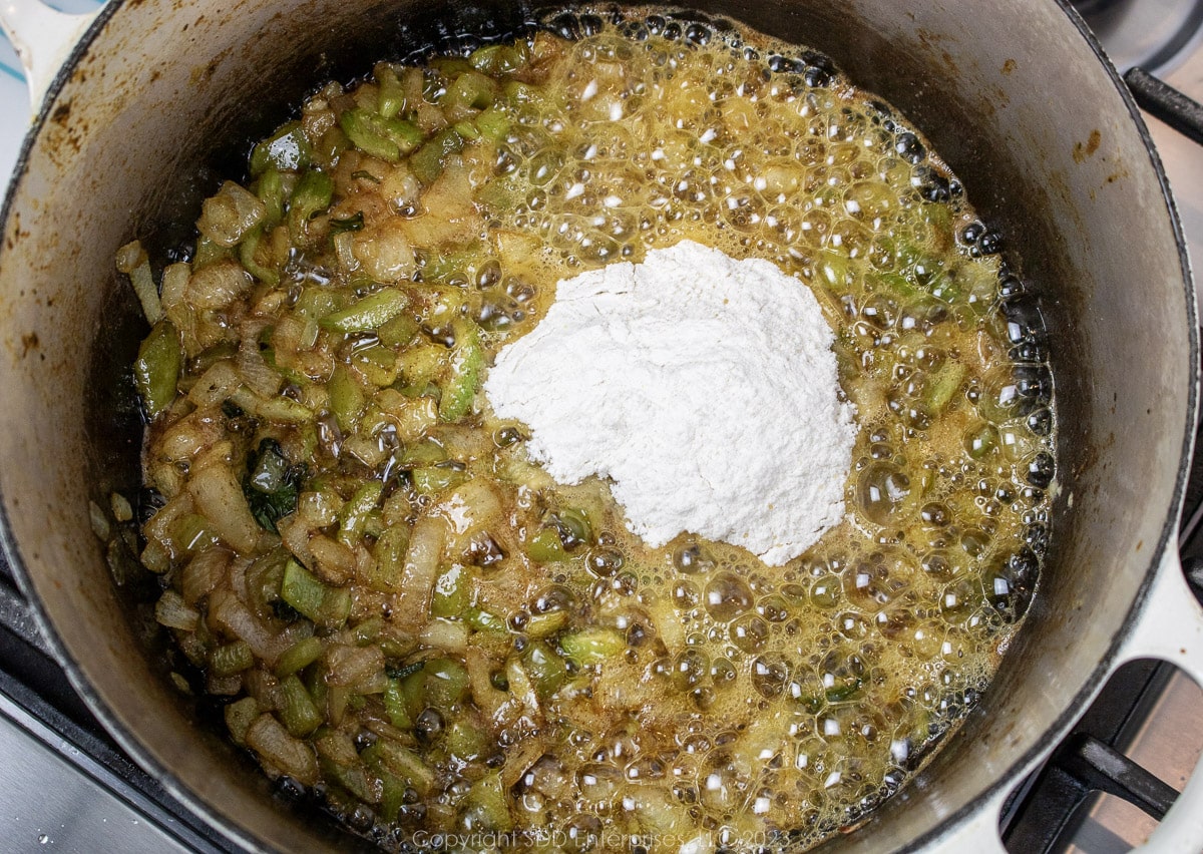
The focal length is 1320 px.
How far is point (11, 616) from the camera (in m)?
0.262
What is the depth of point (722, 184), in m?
0.295
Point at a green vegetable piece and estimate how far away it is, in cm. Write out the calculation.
Position in the image: (463, 373)
Endpoints: (452, 420), (473, 324)
Apparent size = √((473 - 452)² + (420 - 324)²) = 98 px
True size ≈ 2.1 cm
Depth = focal length × true size / apparent size = 1320 × 2.1 / 98 = 28.3 cm
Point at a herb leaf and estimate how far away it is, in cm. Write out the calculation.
Position in the image: (271, 483)
Endpoints: (270, 439), (273, 533)
Apparent size = √((273 - 270)² + (533 - 439)²) = 94 px
True size ≈ 2.0 cm
Depth = focal length × true size / apparent size = 1320 × 2.0 / 94 = 28.1 cm
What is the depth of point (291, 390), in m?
0.285
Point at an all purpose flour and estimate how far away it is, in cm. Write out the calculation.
Position in the image: (691, 399)
Endpoints: (535, 327), (846, 471)
Apparent size = √((846 - 535)² + (471 - 327)²) = 343 px
True size ≈ 7.2 cm
Depth = focal length × true size / apparent size = 1320 × 7.2 / 343 = 27.7 cm
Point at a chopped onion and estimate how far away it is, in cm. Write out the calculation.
Position in the image: (420, 571)
Endpoints: (407, 627), (433, 516)
Apparent size = √((433 - 407)² + (627 - 516)²) = 114 px
True size ≈ 2.4 cm
Depth = focal length × true size / apparent size = 1320 × 2.4 / 114 = 27.8 cm
